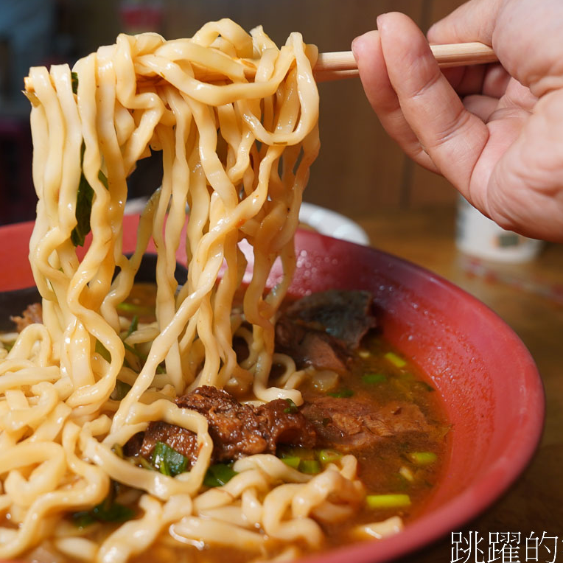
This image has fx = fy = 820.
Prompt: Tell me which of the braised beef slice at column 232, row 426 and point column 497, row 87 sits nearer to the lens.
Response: The braised beef slice at column 232, row 426.

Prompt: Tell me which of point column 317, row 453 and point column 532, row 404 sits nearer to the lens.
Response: Point column 532, row 404.

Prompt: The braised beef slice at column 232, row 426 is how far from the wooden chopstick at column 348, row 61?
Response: 10.8 cm.

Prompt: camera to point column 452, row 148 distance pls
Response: 23.9 cm.

